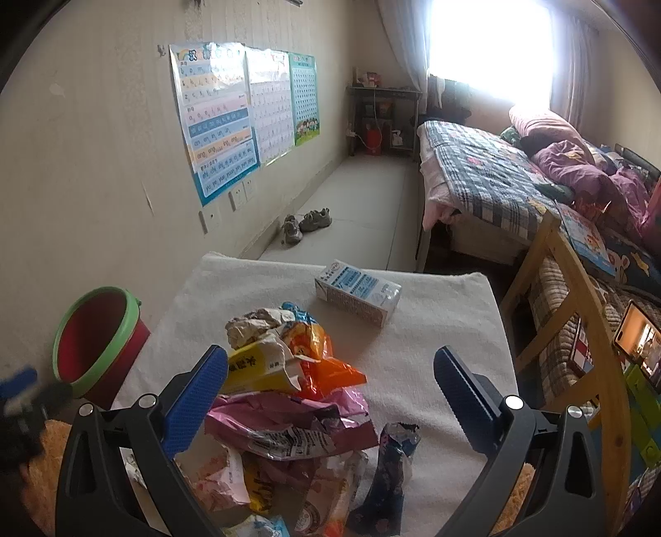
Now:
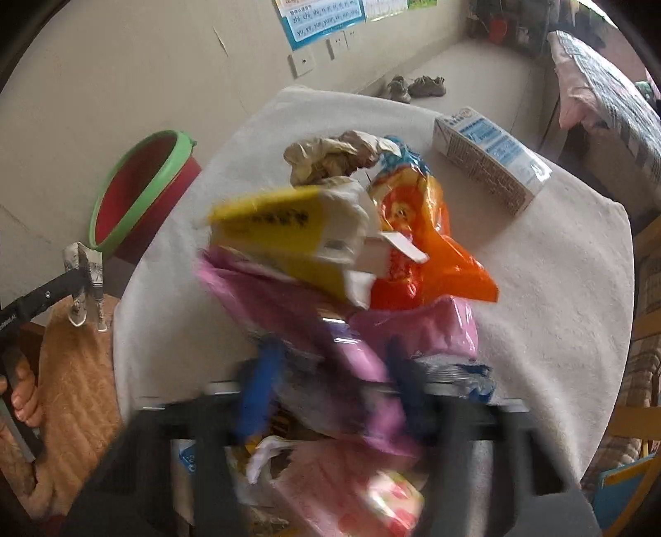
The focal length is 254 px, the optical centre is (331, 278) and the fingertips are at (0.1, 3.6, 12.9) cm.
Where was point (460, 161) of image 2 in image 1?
[336, 303]
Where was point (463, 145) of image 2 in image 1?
[335, 293]
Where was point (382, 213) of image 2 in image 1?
[289, 351]
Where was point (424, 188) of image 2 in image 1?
[310, 333]
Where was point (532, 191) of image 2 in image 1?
[385, 309]
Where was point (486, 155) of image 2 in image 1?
[351, 296]
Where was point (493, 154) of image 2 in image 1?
[356, 293]
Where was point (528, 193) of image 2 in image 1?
[383, 311]
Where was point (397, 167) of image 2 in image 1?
[293, 324]
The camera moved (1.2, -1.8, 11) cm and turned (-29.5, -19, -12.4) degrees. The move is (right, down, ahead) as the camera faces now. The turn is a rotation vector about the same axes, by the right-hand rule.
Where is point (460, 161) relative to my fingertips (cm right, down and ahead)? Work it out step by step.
Same point in image 1: (336, 303)
Lens distortion: too large to triangulate
Depth ≈ 19.4 cm
Right of the camera ≈ 11.9 cm
Down from the camera ≈ -10.8 cm
From the fingertips = (right, down, depth) - fingertips = (11.9, -10.8, 19.4) - (0.1, 3.6, 12.9) = (11.8, -14.4, 6.5) cm
Between the fingers? no
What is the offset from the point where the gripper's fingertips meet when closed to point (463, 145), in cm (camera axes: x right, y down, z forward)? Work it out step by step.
Same point in image 1: (335, 293)
Lens distortion: too large to triangulate
Depth ≈ 17.6 cm
Right of the camera ≈ 11.5 cm
Down from the camera ≈ -11.5 cm
From the fingertips = (right, down, depth) - fingertips = (11.5, -11.5, 17.6) - (0.1, 3.6, 12.9) = (11.4, -15.1, 4.7) cm
Between the fingers? no
